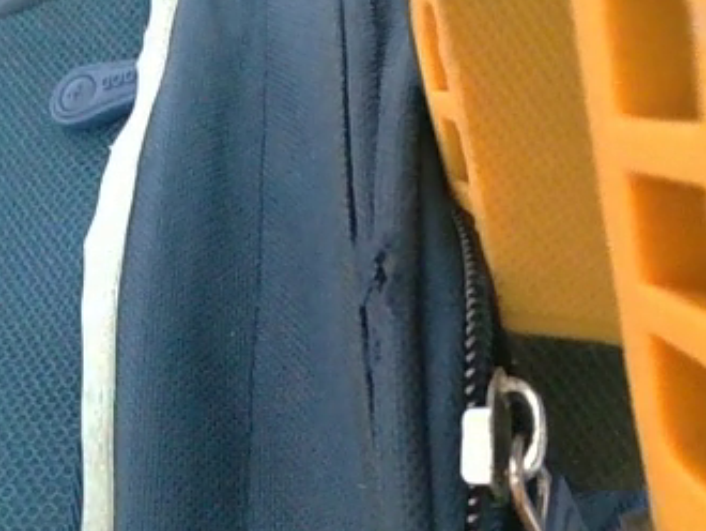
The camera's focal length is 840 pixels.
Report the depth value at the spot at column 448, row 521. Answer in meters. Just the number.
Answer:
0.080
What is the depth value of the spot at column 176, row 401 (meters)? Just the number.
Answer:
0.140
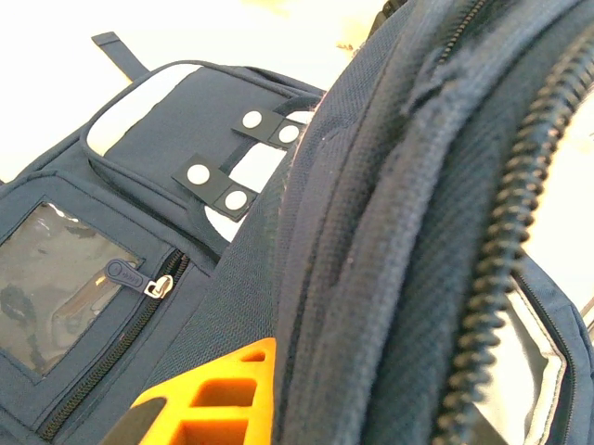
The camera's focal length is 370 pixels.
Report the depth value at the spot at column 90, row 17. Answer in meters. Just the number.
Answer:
0.387
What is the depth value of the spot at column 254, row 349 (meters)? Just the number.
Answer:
0.082
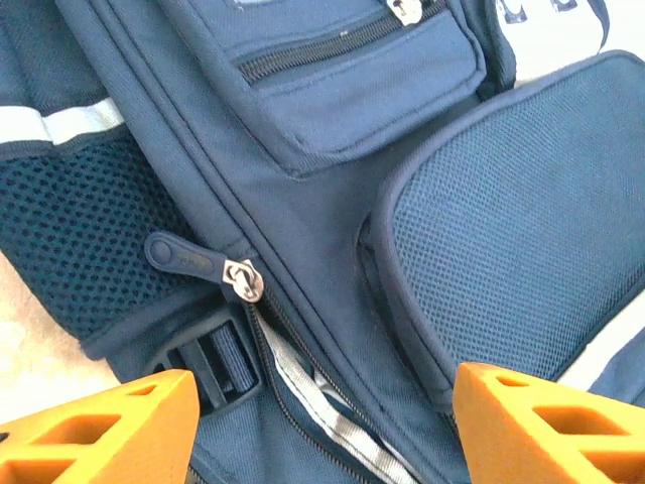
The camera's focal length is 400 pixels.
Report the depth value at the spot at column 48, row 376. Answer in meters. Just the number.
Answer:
0.142
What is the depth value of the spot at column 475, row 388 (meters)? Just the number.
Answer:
0.081
